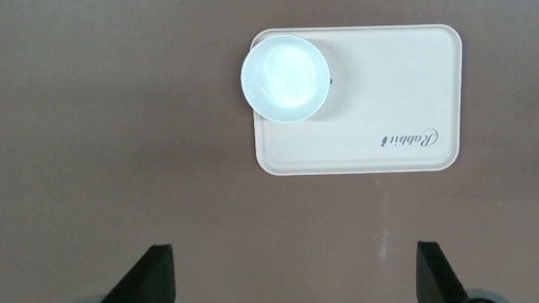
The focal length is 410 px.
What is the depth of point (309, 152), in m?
0.625
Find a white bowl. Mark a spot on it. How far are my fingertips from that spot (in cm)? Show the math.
Where the fingertips would meet: at (297, 251), depth ≈ 16.4 cm
White bowl: at (285, 79), depth ≈ 58.8 cm
Ahead = object depth − fingertip depth = 58.8 − 16.4 = 42.4 cm
Right of the fingertips ≈ -4.4 cm
Down from the fingertips ≈ -8.5 cm
Distance = √(ahead² + right² + down²) = √(42.4² + (-4.4)² + (-8.5)²) = 43.5 cm
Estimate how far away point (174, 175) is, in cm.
63.0
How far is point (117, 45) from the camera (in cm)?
59.4
